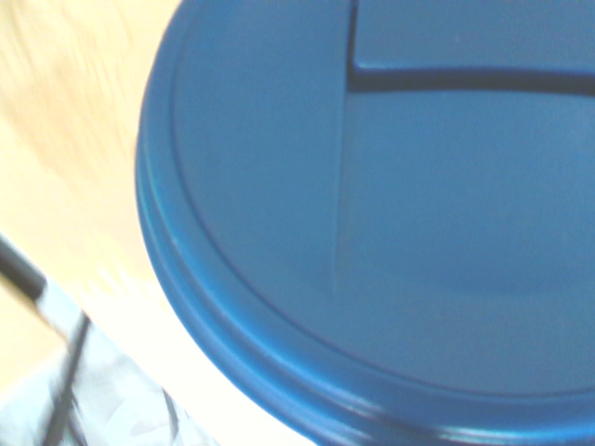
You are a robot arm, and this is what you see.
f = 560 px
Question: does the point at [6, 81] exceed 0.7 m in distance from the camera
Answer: no

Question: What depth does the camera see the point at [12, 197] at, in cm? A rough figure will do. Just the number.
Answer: 34

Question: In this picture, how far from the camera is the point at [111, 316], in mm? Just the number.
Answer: 382

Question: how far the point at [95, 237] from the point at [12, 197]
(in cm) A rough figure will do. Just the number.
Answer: 5

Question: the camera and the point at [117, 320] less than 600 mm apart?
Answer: yes

